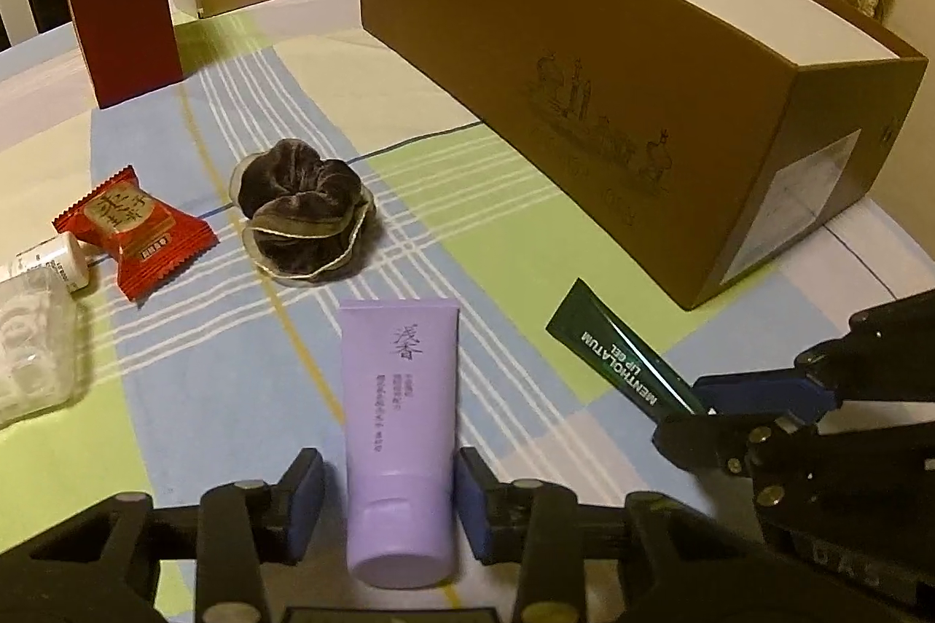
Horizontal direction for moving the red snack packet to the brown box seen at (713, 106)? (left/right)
Right
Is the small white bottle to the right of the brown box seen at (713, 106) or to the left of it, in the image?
Left
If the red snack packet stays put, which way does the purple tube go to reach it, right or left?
Left
